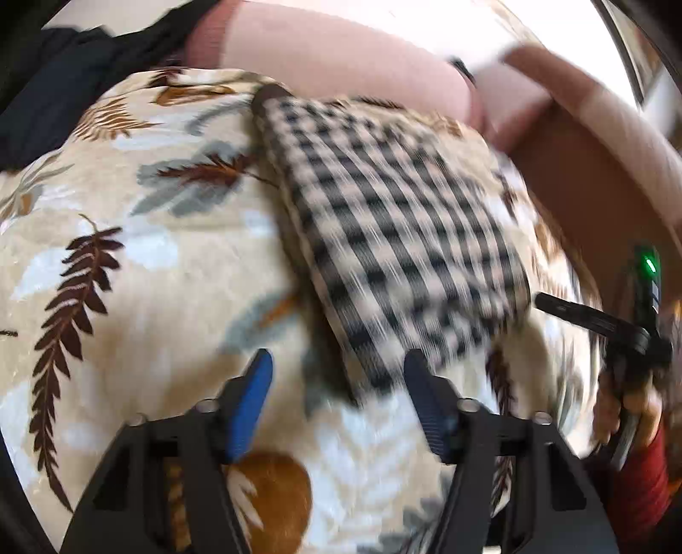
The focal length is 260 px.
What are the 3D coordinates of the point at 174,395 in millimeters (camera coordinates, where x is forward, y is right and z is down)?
(121, -96, 65)

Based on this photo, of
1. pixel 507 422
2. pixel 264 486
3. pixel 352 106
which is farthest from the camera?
pixel 352 106

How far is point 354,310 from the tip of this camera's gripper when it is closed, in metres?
0.03

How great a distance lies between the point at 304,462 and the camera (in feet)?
0.41

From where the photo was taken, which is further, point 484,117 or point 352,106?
point 484,117

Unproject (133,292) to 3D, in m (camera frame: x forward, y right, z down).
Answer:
(0.140, -0.142, 0.005)

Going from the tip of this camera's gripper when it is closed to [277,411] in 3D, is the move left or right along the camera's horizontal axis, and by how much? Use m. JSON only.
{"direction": "left", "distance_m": 0.037}

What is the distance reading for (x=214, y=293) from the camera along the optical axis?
0.16m

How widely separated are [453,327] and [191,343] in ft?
0.59

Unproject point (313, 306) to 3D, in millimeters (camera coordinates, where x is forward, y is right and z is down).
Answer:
(187, -19, 15)

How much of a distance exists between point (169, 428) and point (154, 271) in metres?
0.13

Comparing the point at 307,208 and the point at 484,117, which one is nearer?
the point at 307,208

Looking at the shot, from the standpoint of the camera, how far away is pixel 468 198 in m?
0.24

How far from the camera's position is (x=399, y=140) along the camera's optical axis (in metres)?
0.28

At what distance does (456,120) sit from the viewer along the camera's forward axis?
21.83 inches

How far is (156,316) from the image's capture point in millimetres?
140

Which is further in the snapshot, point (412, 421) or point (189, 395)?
point (412, 421)

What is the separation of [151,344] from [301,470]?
119 mm

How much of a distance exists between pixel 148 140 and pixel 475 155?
0.65 metres

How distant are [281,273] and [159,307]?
0.09 m

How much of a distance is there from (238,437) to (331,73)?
0.61 meters

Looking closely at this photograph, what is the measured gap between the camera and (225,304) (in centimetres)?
16.3

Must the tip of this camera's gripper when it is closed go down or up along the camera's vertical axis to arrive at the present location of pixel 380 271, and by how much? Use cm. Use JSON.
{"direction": "up", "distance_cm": 4.3}

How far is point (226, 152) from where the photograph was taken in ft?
0.81

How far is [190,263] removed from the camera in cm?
16.7

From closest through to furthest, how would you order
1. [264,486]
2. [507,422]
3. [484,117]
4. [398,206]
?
[507,422], [264,486], [398,206], [484,117]

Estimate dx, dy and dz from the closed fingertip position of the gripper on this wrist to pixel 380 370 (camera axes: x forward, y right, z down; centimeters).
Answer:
(1.3, 2.4, 1.5)
